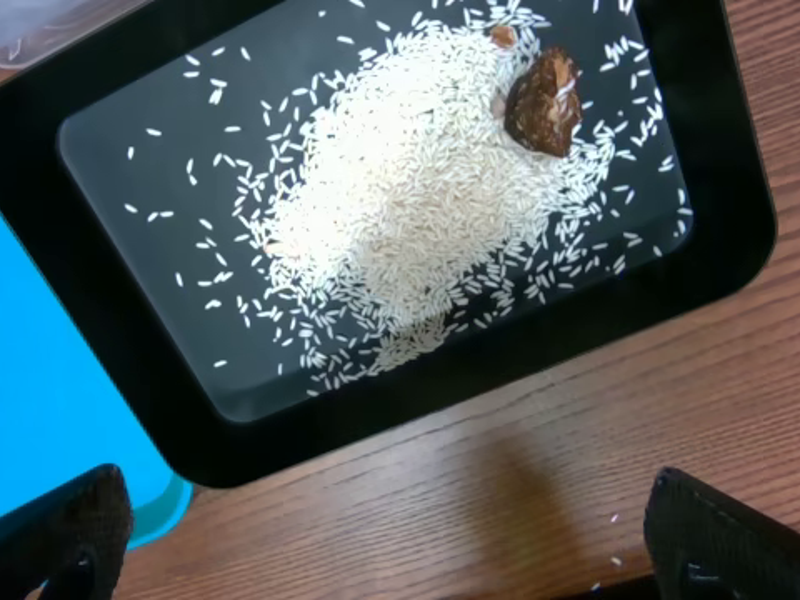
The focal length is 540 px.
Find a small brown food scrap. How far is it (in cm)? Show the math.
Position in the image: (544, 107)
Endpoints: (528, 147), (566, 54)
Span in pixels = √((566 - 528)² + (147 - 54)²) = 100 px
Actual span ≈ 3.9 cm
Distance from the camera = focal length × actual span / span in pixels = 540 × 3.9 / 100 = 21.1 cm
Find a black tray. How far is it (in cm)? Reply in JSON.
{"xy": [225, 442], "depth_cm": 27.0}
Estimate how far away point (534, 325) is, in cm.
25.1
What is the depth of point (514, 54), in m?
0.220
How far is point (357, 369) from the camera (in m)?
0.267
